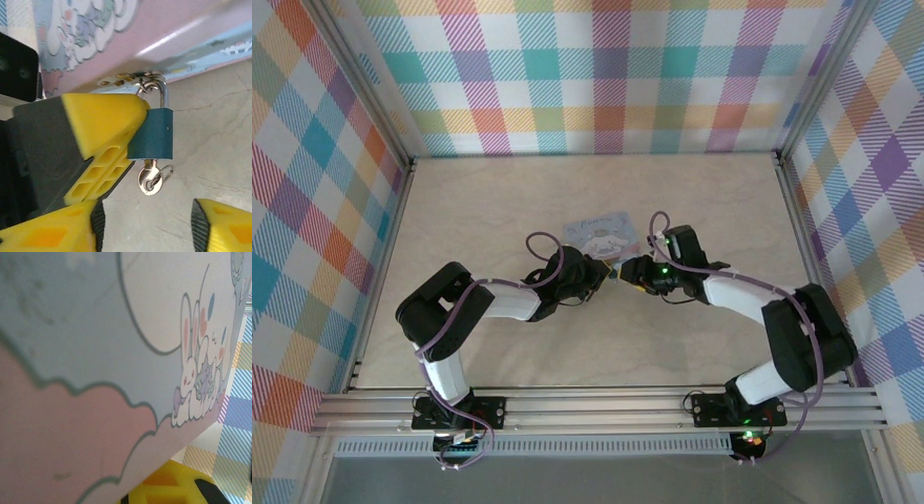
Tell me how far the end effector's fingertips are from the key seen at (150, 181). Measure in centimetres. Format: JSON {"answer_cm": 2.6}
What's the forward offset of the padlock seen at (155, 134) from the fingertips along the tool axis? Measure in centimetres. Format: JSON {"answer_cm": 3.1}
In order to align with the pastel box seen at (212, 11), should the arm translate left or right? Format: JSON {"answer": "right"}
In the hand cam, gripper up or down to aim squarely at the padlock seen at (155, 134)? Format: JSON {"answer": "up"}
